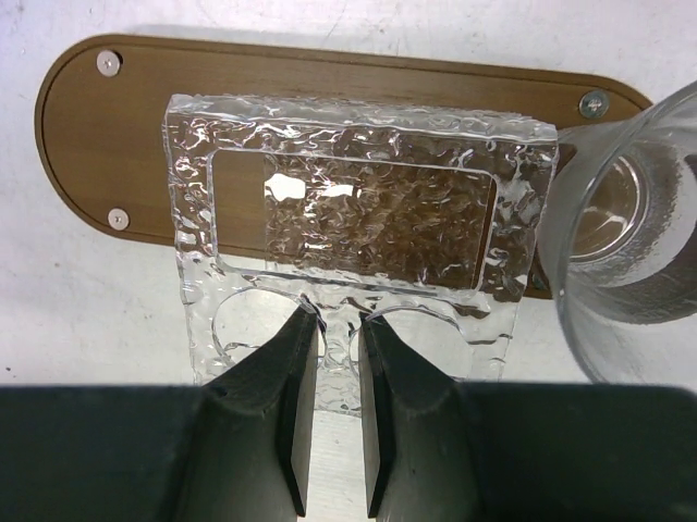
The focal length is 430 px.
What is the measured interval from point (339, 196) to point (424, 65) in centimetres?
10.2

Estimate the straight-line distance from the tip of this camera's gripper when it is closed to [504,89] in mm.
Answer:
121

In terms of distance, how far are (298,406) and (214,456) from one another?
0.040 metres

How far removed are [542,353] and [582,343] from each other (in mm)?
155

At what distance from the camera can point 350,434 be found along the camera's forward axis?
10.64 inches

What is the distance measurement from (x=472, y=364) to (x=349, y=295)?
42 millimetres

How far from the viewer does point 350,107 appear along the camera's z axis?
0.380ft

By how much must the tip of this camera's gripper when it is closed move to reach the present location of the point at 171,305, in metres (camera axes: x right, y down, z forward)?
(-0.105, 0.009, 0.115)

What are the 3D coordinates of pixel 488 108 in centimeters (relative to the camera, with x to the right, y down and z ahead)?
(6.2, -6.6, 18.7)

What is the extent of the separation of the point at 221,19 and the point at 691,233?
0.747 ft

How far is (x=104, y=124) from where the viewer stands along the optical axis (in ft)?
0.698

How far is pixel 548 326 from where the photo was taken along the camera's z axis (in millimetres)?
234

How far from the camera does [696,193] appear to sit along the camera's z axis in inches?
5.79

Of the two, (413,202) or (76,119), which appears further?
(76,119)

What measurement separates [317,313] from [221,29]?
0.557 feet

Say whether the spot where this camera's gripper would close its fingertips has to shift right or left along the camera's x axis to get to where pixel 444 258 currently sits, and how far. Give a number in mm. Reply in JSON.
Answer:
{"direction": "right", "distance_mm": 30}

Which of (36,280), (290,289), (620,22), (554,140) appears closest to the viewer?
(554,140)

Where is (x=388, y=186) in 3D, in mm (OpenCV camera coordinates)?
(11, -19, 113)

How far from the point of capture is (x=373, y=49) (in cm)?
21.1

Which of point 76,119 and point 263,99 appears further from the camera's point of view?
point 76,119

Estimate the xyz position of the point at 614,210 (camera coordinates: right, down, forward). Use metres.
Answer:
(0.118, -0.022, 0.187)

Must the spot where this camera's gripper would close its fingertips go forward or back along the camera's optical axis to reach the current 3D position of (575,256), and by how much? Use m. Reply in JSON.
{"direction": "forward", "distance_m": 0.044}

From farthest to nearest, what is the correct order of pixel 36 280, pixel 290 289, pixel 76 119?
pixel 36 280 → pixel 76 119 → pixel 290 289

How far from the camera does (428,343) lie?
0.128 m

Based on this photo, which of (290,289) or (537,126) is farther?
(290,289)

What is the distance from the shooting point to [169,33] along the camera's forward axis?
8.76 inches

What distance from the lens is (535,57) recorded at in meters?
0.202
